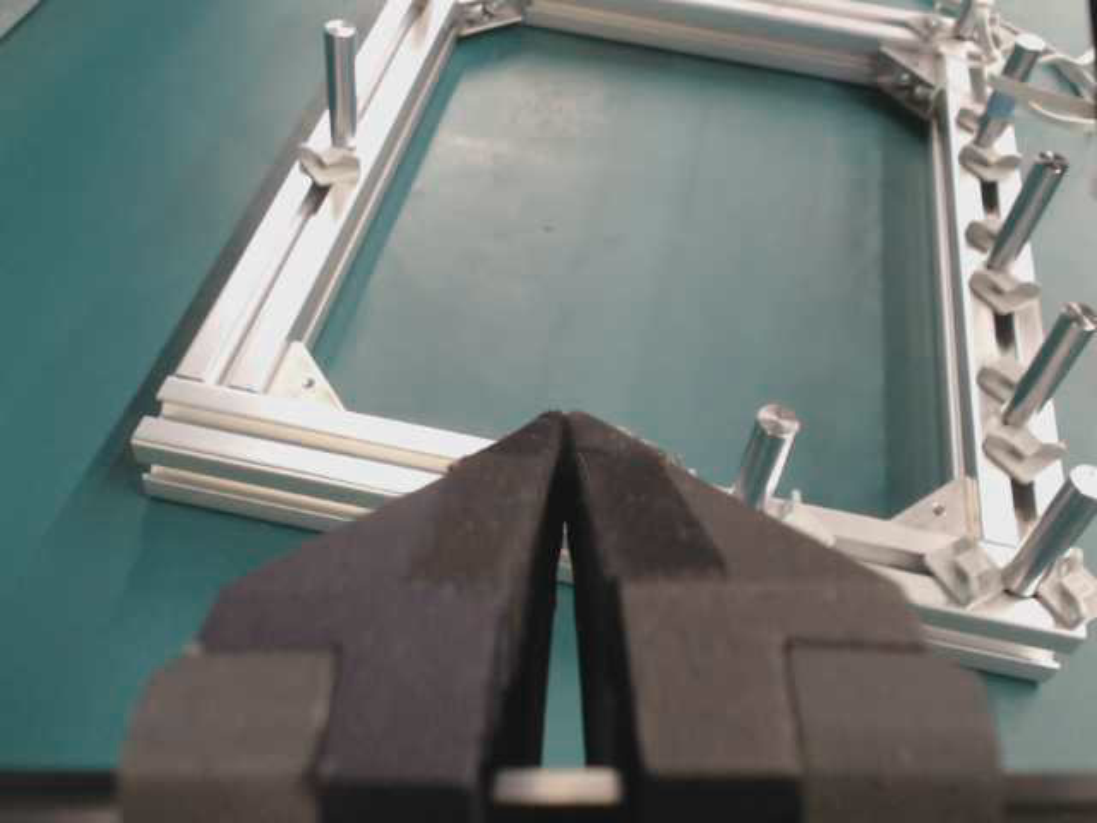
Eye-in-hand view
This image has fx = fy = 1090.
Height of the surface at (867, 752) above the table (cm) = 25.2
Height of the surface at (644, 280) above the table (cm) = 0.0
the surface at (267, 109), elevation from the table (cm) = 0.0
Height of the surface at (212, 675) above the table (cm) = 24.8
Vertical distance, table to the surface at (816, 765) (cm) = 25.2
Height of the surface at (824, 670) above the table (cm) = 25.0
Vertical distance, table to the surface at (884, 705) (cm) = 25.1
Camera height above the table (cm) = 30.5
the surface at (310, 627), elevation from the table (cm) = 24.6
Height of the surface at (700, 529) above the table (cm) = 23.9
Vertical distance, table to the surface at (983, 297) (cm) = 2.9
